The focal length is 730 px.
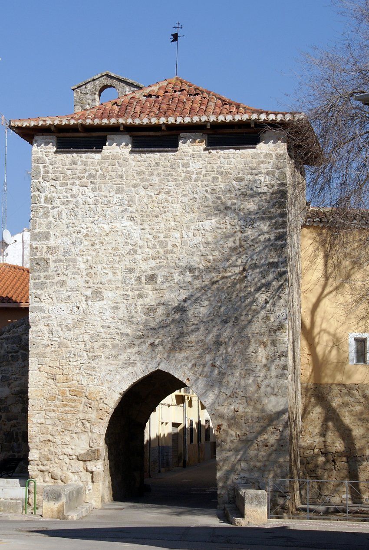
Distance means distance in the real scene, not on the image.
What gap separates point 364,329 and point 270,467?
4.14 meters

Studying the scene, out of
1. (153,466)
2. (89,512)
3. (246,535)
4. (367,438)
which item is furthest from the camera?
(153,466)

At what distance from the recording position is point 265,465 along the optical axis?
12.2m

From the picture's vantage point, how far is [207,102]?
1374 centimetres

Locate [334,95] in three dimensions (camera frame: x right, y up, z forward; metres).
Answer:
(2.17, 2.61, 10.64)

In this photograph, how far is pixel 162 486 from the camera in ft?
63.0

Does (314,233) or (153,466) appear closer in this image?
(314,233)

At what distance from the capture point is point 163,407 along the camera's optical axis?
26.0m

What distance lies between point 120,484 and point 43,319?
13.4 ft

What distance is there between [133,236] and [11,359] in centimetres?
424

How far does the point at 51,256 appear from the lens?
12984mm

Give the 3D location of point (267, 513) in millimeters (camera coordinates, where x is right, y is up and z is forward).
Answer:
(1261, -3625, 11109)

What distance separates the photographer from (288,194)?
13.0 meters

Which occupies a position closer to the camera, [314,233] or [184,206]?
[184,206]

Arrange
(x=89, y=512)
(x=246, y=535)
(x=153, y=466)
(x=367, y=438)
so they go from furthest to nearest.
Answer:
1. (x=153, y=466)
2. (x=367, y=438)
3. (x=89, y=512)
4. (x=246, y=535)

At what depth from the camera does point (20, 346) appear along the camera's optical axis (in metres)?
15.0

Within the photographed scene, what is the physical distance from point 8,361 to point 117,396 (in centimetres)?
363

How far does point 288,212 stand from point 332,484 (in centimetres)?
551

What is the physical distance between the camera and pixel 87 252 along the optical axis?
42.4 feet

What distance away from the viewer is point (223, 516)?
38.4 feet

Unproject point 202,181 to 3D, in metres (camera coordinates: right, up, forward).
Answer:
(0.31, 1.66, 12.94)

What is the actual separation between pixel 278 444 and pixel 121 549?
4.73 metres

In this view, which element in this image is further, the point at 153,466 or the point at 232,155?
the point at 153,466
